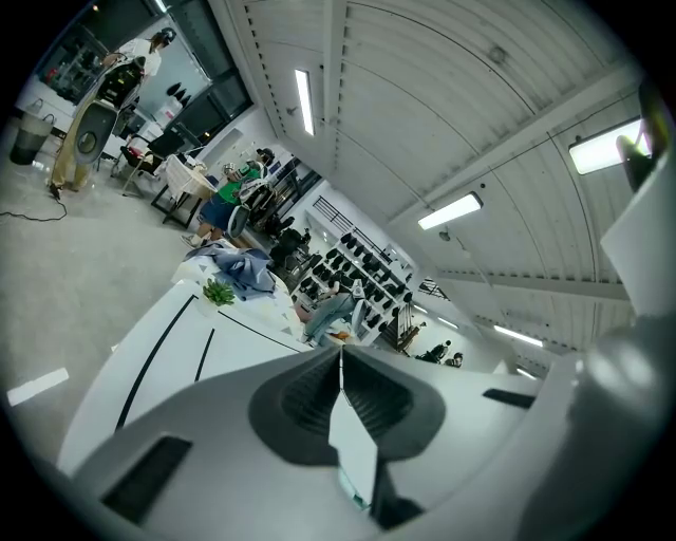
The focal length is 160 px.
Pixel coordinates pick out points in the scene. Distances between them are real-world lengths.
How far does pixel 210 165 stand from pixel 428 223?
4.008 m

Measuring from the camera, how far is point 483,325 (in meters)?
3.352

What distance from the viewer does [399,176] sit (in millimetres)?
2282

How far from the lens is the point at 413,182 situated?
2157 millimetres

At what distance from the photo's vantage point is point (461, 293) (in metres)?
3.613

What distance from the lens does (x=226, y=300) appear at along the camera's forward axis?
30.1 centimetres

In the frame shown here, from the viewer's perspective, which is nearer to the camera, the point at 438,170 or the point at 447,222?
the point at 438,170

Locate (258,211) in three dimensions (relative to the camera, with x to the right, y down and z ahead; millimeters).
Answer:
(-2741, -1968, 4960)

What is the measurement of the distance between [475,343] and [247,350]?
5778 mm

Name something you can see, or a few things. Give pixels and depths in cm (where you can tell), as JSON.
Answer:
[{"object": "small green plant", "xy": [218, 292], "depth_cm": 28.7}, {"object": "table", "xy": [169, 359]}]

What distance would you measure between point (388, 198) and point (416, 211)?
0.747 metres

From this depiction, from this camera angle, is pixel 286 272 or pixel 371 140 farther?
pixel 286 272

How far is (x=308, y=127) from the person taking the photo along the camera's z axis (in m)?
2.056

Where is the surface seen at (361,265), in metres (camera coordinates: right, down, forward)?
(0.460, -0.071, 3.136)

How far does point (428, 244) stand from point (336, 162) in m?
2.747

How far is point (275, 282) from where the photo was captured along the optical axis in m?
0.989

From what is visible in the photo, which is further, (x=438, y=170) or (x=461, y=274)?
(x=461, y=274)

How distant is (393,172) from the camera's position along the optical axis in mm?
2276
